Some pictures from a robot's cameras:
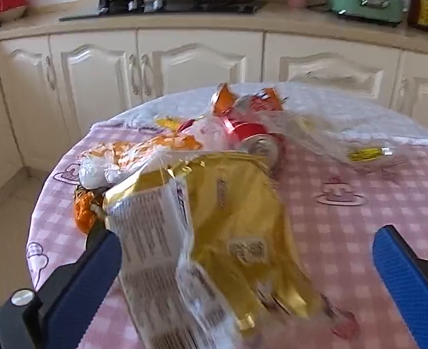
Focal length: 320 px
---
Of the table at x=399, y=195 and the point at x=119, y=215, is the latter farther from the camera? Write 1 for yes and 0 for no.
0
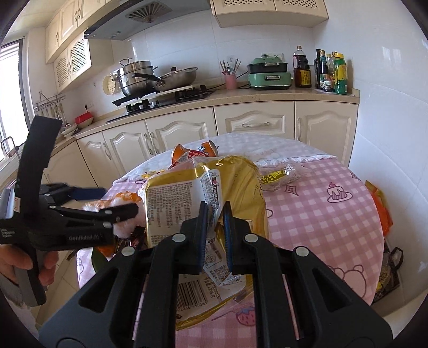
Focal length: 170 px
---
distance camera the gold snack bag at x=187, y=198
4.8 inches
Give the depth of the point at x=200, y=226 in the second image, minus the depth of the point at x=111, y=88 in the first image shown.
-38.1 inches
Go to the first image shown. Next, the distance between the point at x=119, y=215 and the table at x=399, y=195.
11.3 inches
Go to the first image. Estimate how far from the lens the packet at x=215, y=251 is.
6.5 inches
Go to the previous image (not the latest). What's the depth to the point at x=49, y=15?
51.0 inches
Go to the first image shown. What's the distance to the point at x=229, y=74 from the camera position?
36.0 inches
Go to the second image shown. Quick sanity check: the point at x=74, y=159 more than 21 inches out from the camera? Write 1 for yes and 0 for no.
1
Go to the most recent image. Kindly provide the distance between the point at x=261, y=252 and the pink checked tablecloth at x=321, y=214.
7.6 inches
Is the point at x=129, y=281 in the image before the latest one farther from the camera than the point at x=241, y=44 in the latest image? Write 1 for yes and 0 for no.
0
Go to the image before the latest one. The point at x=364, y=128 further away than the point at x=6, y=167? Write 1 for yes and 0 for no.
0
